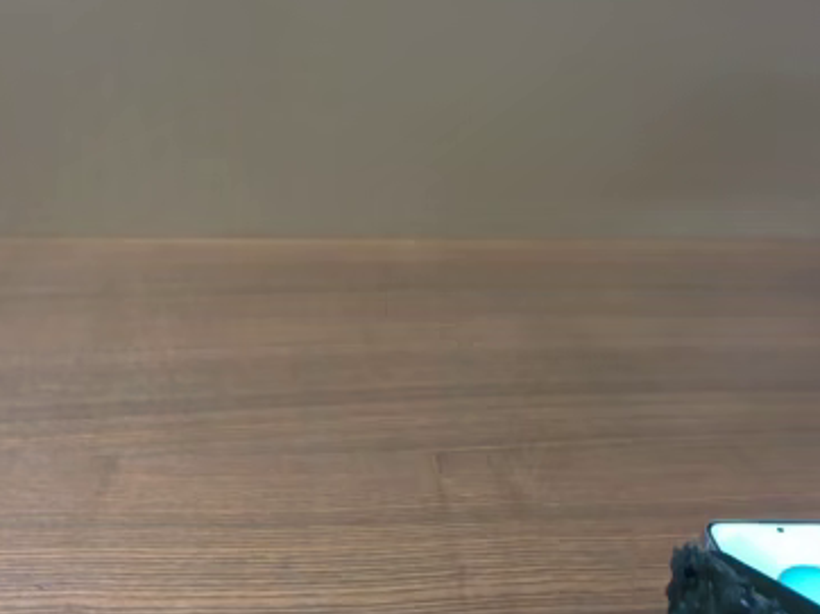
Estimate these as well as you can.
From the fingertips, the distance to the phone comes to 309 millimetres.
